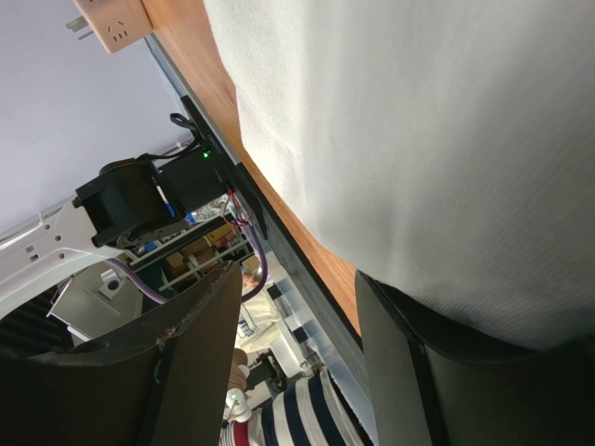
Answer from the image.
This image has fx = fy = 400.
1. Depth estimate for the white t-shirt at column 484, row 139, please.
0.06 m.
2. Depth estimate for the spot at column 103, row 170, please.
0.42 m.
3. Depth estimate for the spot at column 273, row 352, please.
1.10 m.
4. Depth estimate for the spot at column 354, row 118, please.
0.09 m.
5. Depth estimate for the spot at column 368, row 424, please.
0.59 m.
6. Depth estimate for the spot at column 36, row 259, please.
0.40 m.
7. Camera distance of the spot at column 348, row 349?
0.35 m.
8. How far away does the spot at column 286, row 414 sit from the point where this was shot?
1.07 m.
